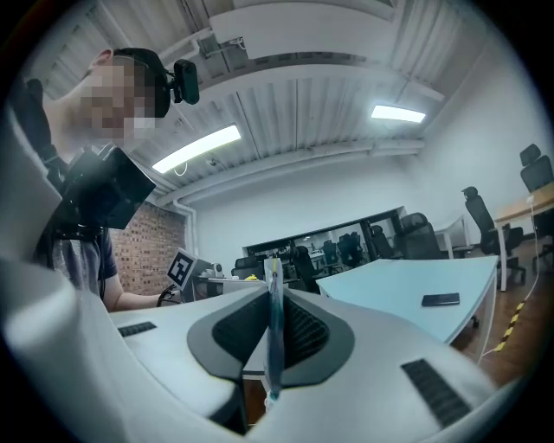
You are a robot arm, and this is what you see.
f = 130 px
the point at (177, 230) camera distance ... 2.37 meters
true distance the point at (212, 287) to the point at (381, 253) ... 2.19 meters
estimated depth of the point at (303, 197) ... 2.47 meters
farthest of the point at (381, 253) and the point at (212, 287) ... The point at (381, 253)
